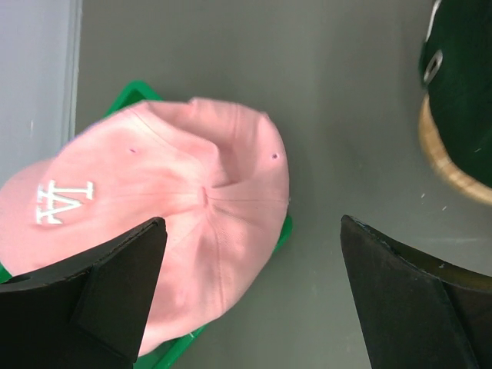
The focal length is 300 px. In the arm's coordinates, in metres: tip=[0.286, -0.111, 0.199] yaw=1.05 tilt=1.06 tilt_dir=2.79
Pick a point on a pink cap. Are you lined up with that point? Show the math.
Pink cap: at (201, 164)
Where the gripper would land if it went straight down: (270, 226)
Error right in the picture ≈ -0.046 m
Error up in the picture ≈ 0.040 m
Picture right, in the arm's axes = (cos(yaw), sin(yaw)) = (cos(1.05), sin(1.05)) = (0.498, 0.867)
Picture up, in the arm's axes = (-sin(yaw), cos(yaw)) = (-0.867, 0.498)
Move = error right × picture right + error up × picture up = -0.046 × (0.498, 0.867) + 0.040 × (-0.867, 0.498) = (-0.058, -0.020) m
Target = tip + move = (0.286, -0.111) + (-0.058, -0.020) = (0.228, -0.131) m
Length of the move = √((-0.058)² + (-0.020)²) = 0.061 m
Lined up (within 0.02 m)? 0.061 ≥ 0.02, so no
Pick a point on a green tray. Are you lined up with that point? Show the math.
Green tray: at (137, 91)
Where the gripper would land if it went straight down: (270, 226)
Error right in the picture ≈ -0.172 m
Error up in the picture ≈ 0.153 m
Picture right, in the arm's axes = (cos(yaw), sin(yaw)) = (cos(1.05), sin(1.05)) = (0.498, 0.867)
Picture up, in the arm's axes = (-sin(yaw), cos(yaw)) = (-0.867, 0.498)
Move = error right × picture right + error up × picture up = -0.172 × (0.498, 0.867) + 0.153 × (-0.867, 0.498) = (-0.218, -0.073) m
Target = tip + move = (0.286, -0.111) + (-0.218, -0.073) = (0.068, -0.184) m
Length of the move = √((-0.218)² + (-0.073)²) = 0.230 m
Lined up (within 0.02 m)? 0.230 ≥ 0.02, so no
